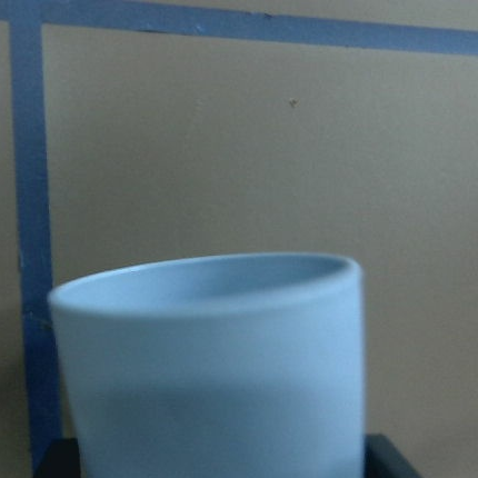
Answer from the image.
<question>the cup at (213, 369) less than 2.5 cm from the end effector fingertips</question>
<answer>no</answer>
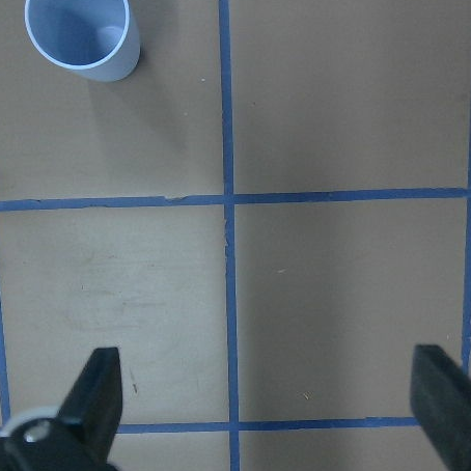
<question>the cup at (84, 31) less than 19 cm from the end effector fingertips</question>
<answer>no</answer>
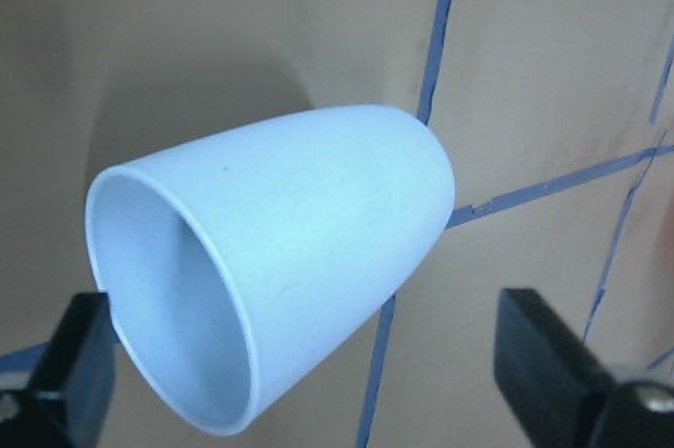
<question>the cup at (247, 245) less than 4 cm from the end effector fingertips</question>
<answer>yes</answer>
